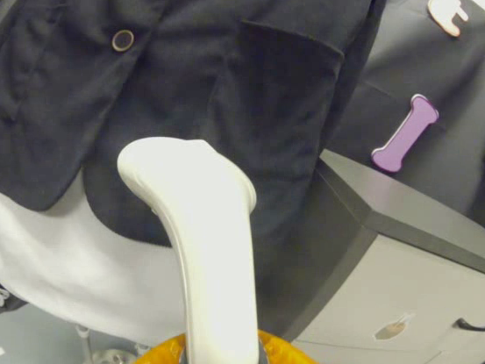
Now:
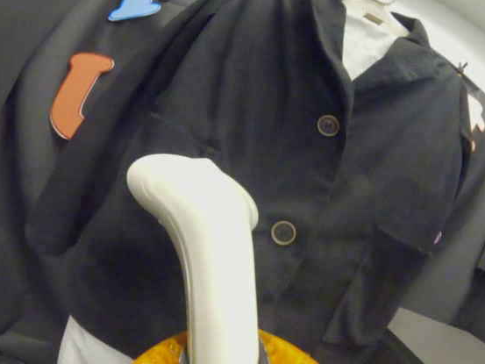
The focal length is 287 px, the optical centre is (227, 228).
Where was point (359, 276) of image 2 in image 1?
[226, 75]
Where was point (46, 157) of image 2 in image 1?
hidden
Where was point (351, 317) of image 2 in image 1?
[225, 123]
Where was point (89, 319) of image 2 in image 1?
out of view
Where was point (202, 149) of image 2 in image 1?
[52, 11]
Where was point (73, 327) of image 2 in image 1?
out of view
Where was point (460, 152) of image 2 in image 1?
out of view
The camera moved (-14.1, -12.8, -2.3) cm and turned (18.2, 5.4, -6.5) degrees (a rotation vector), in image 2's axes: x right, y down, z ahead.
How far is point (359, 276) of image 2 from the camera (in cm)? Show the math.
In image 1: (226, 75)
Lens distortion: too large to triangulate
Depth by eye ≈ 26.2 cm
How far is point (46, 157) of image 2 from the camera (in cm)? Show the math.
In image 1: hidden, so can't triangulate
Depth by eye ≈ 66.5 cm
